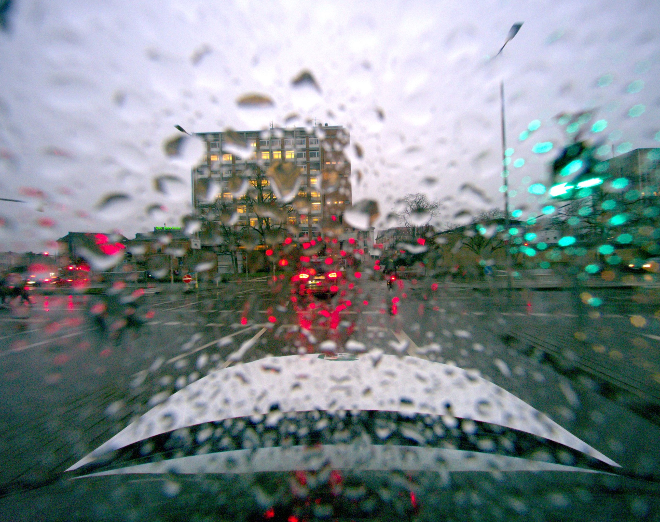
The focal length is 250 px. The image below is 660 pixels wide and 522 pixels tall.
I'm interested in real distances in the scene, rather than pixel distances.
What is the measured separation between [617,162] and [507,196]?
4.80ft

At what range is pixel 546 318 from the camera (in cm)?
595

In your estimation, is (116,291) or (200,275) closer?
(116,291)

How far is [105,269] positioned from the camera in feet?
145

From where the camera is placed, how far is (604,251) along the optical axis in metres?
34.7

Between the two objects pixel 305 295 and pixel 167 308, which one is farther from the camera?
pixel 167 308

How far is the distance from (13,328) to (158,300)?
5993 mm

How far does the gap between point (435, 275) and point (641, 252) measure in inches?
1782

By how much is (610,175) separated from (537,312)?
4064mm

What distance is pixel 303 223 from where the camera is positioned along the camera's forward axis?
222 feet

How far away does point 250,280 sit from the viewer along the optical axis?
3201 cm

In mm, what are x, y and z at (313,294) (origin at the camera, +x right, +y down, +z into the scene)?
(-886, 1468, 10481)

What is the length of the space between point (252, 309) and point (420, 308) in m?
5.59

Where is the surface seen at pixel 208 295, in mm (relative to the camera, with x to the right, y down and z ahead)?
(-9261, 2562, 18120)

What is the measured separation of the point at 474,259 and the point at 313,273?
40347 mm

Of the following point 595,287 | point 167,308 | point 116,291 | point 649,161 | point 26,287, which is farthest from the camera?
point 167,308

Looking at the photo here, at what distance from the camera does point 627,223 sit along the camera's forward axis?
93.6 ft

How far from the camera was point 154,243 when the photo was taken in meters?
78.0

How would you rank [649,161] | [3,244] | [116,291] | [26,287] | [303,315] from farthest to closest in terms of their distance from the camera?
[3,244], [26,287], [303,315], [649,161], [116,291]

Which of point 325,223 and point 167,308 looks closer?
point 167,308

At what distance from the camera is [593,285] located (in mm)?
11890

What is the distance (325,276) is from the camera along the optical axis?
34.7ft

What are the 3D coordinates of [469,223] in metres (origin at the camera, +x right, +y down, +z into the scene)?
(17.06, -4.44, 31.22)
